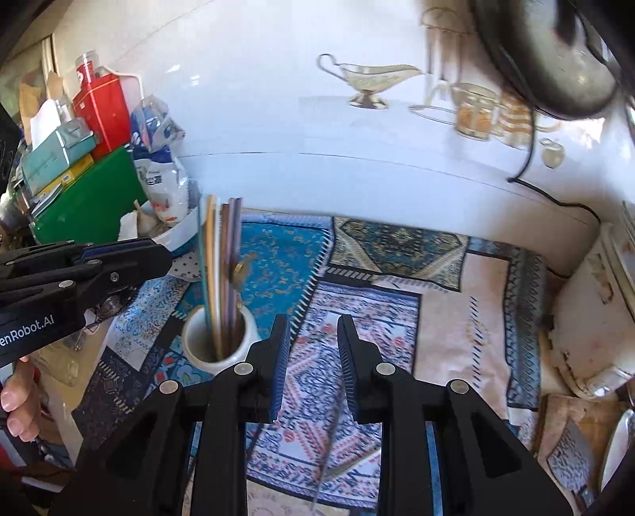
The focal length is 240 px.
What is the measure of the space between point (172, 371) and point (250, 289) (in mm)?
194

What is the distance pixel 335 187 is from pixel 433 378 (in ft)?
1.080

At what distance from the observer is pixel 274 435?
0.250 meters

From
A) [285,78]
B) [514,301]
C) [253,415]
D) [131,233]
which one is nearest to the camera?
[253,415]

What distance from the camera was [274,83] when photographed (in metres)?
0.282

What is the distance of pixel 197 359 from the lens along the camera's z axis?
0.767ft

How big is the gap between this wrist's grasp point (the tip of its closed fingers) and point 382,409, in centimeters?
6.9

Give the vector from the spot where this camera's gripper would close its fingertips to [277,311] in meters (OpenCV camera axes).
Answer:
(-0.053, 0.040, 0.245)

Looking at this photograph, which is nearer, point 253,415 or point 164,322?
point 253,415

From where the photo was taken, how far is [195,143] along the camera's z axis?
404 mm

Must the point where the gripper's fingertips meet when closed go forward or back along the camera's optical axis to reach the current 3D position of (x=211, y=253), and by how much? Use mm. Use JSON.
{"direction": "forward", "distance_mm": 135}

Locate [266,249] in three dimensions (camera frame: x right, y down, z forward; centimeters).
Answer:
(-8.5, -2.6, 46.9)

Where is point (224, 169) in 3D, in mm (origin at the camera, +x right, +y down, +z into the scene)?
(-166, -181, 432)

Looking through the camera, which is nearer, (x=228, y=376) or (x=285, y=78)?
(x=228, y=376)

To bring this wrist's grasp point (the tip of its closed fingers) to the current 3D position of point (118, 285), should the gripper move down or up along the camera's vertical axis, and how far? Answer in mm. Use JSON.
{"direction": "up", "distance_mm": 24}

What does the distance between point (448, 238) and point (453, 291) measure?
0.091 meters

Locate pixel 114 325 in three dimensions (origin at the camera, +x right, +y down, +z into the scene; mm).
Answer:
(-388, 125, 359)

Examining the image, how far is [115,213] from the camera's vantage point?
0.413 m

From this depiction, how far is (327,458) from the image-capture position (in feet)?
0.741

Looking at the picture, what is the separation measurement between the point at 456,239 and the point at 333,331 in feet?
0.830

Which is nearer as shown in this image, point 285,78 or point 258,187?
point 285,78

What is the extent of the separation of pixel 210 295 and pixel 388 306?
25.9cm

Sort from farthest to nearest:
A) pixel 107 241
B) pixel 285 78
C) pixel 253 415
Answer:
pixel 107 241 > pixel 285 78 > pixel 253 415

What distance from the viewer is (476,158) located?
26.1 centimetres

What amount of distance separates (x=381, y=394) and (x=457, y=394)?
0.026m

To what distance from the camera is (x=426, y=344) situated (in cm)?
31.2

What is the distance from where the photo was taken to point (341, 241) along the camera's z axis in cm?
45.3
